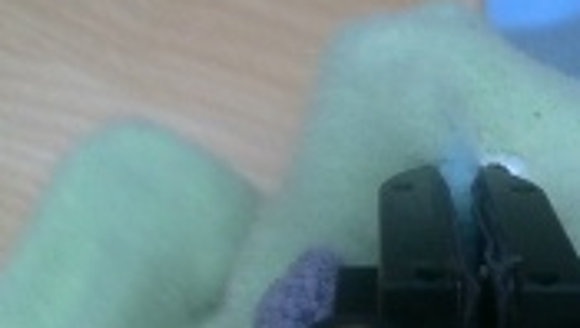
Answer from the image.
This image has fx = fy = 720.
camera-to-green mitten at (x=462, y=114) distance (millimeters):
123
pixel (x=31, y=147) camera depth (millimeters):
246
estimated 3D distance, the green mitten at (x=462, y=114) to pixel (x=551, y=323) (millimeters):
58
distance camera to pixel (x=323, y=200) (millimeters):
135
